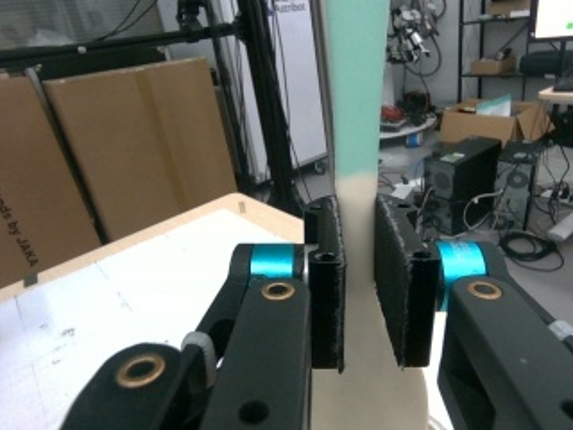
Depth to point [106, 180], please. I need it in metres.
About 1.983 metres
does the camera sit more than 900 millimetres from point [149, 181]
Yes
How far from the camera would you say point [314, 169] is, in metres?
About 2.869 metres
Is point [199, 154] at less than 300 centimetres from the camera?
Yes
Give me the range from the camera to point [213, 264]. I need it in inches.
About 25.6 inches
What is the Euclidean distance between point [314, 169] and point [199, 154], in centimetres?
About 95.8 centimetres
